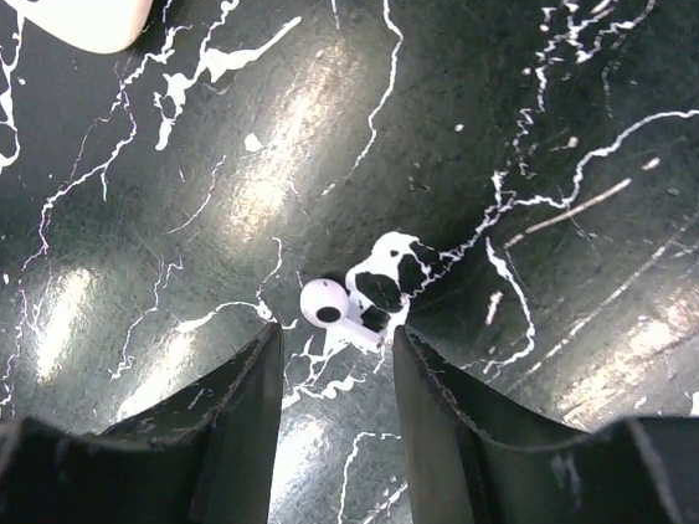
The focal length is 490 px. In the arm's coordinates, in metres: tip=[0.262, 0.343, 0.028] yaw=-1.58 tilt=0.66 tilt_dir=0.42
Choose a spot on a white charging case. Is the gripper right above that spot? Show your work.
White charging case: pixel (93, 9)
Spot straight below the gripper: (343, 321)
Offset right in the picture: about -0.066 m
Offset up in the picture: about 0.093 m
Picture right, in the arm's axes = (cos(yaw), sin(yaw)) = (cos(-1.58), sin(-1.58)) = (-0.009, -1.000)
Picture up, in the arm's axes = (-sin(yaw), cos(yaw)) = (1.000, -0.009)
Move = offset right * picture right + offset up * picture up = -0.066 * (-0.009, -1.000) + 0.093 * (1.000, -0.009) = (0.094, 0.065) m
New position = tip + move = (0.262, 0.343) + (0.094, 0.065) = (0.356, 0.408) m
Length of the move = sqrt(0.094^2 + 0.065^2) = 0.114 m
Lined up (within 0.02 m)? 0.114 >= 0.02, so no
